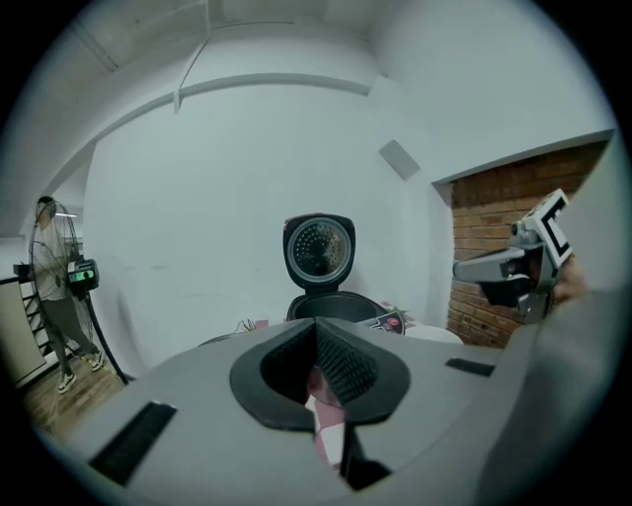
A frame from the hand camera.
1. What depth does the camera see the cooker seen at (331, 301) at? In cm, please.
Approximately 51.1 centimeters.
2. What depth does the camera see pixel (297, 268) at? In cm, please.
Approximately 52.1 centimeters.
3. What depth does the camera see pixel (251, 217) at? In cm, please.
Approximately 64.9 centimeters.
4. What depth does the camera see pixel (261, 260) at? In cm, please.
Approximately 66.7 centimeters.
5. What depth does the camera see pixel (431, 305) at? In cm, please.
Approximately 68.4 centimeters.
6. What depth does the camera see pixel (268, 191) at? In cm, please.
Approximately 65.6 centimeters.
